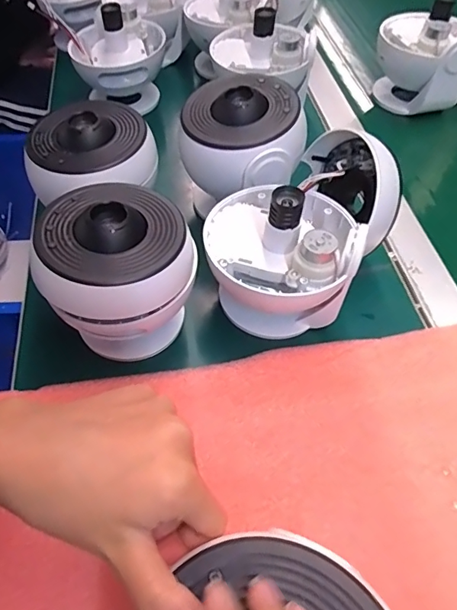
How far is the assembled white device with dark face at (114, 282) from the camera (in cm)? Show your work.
Edge pixels: (113, 183), (113, 360)
True span ≈ 13.6 cm
Span in pixels = 360 - 183 = 177 px
Focal length ≈ 460 px
Depth = focal length · true span / span in pixels = 460 · 13.6 / 177 = 35.3 cm
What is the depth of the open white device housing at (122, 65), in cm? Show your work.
Edge pixels: (116, 2), (117, 101)
True span ≈ 12.5 cm
Span in pixels = √((117 - 116)² + (101 - 2)²) = 99 px
Depth = focal length · true span / span in pixels = 460 · 12.5 / 99 = 58.1 cm
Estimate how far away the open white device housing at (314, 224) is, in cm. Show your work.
Edge pixels: (218, 299), (400, 180)
True span ≈ 18.3 cm
Span in pixels = √((400 - 218)² + (299 - 180)²) = 217 px
Depth = focal length · true span / span in pixels = 460 · 18.3 / 217 = 38.8 cm
